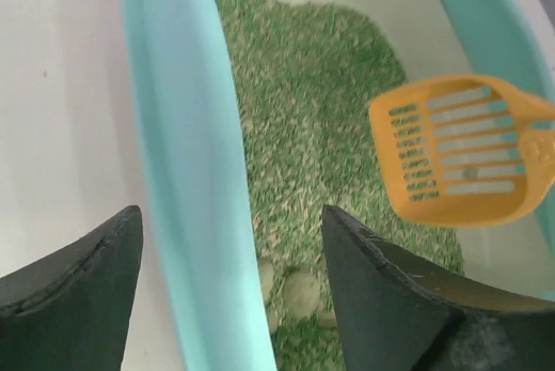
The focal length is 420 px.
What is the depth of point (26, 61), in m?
0.348
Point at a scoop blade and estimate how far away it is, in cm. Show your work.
Position in the image: (464, 151)
Endpoints: (471, 74), (477, 225)
Size in the image = sqrt((477 - 471)^2 + (225 - 74)^2) = 151 px
Physical size ≈ 9.8 cm
Distance from the camera = focal length * physical size / size in the image = 420 * 9.8 / 151 = 27.3 cm
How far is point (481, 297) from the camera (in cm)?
6.7
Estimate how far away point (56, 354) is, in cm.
8.1
